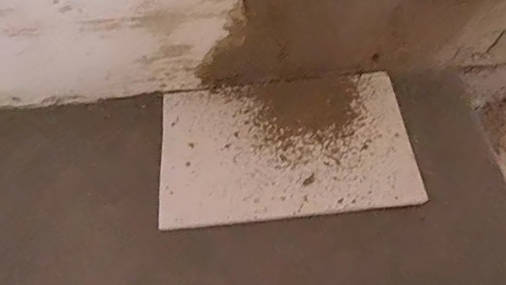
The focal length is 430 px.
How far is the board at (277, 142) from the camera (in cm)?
58.2
